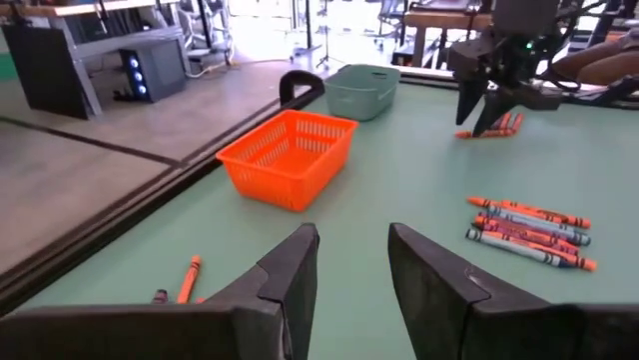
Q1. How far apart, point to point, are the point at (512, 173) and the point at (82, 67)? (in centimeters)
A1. 328.0 centimetres

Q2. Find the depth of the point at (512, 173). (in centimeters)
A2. 42.9 centimetres

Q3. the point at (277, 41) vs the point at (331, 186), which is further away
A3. the point at (277, 41)

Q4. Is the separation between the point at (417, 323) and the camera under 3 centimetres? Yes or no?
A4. no

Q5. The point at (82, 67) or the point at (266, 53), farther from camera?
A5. the point at (266, 53)

